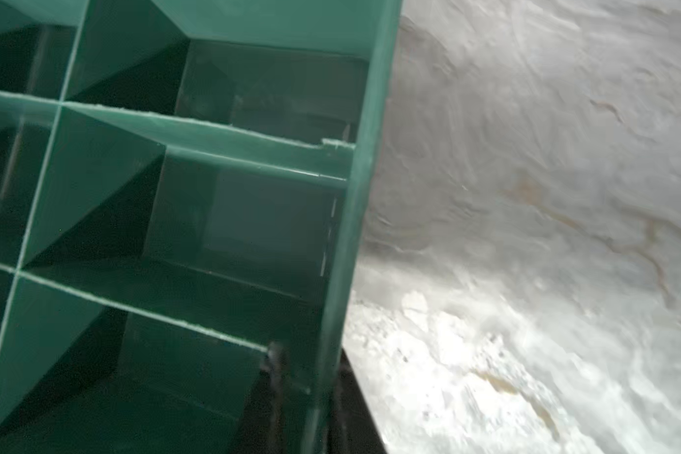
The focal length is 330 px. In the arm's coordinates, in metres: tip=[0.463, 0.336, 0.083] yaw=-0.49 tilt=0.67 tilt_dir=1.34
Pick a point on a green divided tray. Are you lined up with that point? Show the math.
Green divided tray: pixel (365, 146)
Going straight down, the gripper lands at: (331, 315)
Offset right in the image ~ 0.020 m
Offset up in the image ~ 0.054 m
Image right, in the arm's axes = (cos(yaw), sin(yaw)) = (cos(-0.49), sin(-0.49)) = (0.882, -0.471)
Image up, in the arm's axes = (-sin(yaw), cos(yaw)) = (0.471, 0.882)
Move = offset right * image right + offset up * image up = 0.020 * (0.882, -0.471) + 0.054 * (0.471, 0.882) = (0.043, 0.038) m
Target = tip + move = (0.463, 0.336) + (0.043, 0.038) = (0.506, 0.374) m
Distance to move = sqrt(0.043**2 + 0.038**2) = 0.057 m
Lined up (within 0.02 m)? 0.057 >= 0.02, so no
